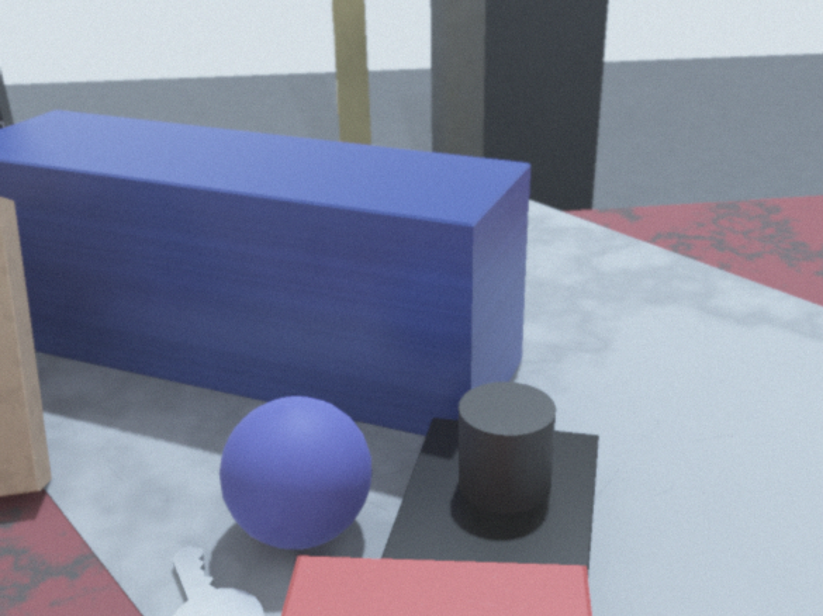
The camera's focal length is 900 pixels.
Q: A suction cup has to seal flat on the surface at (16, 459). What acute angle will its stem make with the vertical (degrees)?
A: 66
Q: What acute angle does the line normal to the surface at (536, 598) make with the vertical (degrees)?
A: 0
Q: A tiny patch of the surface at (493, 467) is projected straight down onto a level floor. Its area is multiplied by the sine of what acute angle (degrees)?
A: 0
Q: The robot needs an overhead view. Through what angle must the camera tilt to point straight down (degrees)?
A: 63
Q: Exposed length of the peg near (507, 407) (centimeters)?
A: 2.7
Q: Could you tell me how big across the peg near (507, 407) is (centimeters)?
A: 2.7
